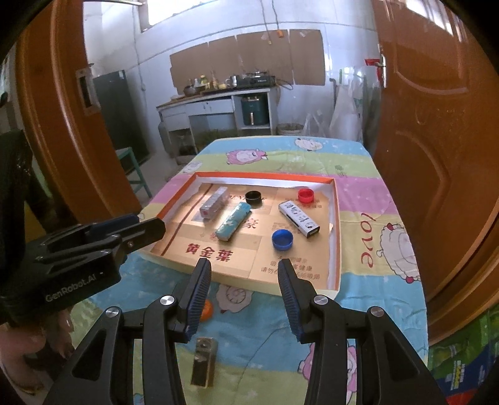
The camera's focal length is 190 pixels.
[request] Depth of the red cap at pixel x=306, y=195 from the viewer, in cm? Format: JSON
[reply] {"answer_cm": 34.5}
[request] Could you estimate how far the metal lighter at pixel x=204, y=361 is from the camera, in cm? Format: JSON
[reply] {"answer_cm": 15.1}
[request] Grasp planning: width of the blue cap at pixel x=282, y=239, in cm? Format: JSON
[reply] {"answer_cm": 3.1}
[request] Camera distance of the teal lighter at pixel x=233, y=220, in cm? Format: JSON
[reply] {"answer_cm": 30.7}
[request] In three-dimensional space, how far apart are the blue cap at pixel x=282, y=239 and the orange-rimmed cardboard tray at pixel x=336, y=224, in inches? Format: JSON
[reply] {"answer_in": 3.3}
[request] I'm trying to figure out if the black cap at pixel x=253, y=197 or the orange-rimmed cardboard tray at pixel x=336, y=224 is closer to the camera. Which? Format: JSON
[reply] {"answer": "orange-rimmed cardboard tray"}
